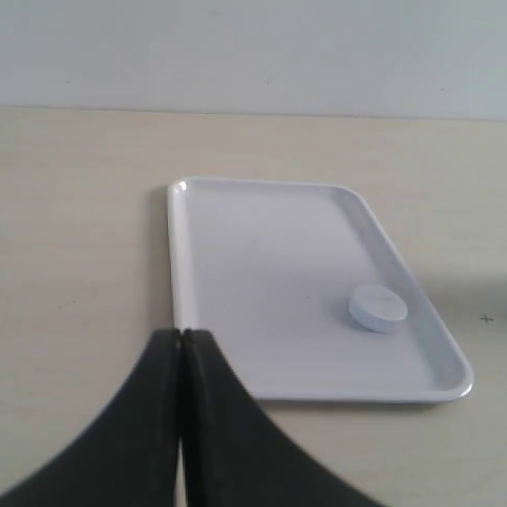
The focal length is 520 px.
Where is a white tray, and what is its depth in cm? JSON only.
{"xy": [270, 258], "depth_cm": 42.5}
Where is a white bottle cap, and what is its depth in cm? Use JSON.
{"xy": [378, 308], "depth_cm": 37.0}
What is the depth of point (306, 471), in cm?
6.6
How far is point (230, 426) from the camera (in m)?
0.08
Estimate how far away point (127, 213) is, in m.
0.46
